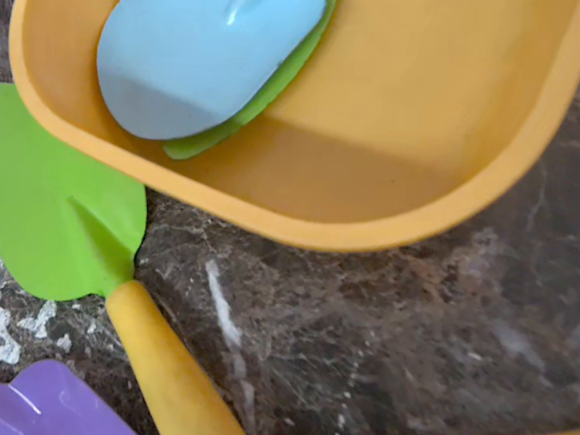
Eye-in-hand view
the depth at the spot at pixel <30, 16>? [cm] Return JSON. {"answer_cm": 16}
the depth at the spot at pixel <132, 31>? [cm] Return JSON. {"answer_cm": 20}
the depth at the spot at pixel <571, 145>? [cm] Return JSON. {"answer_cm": 20}
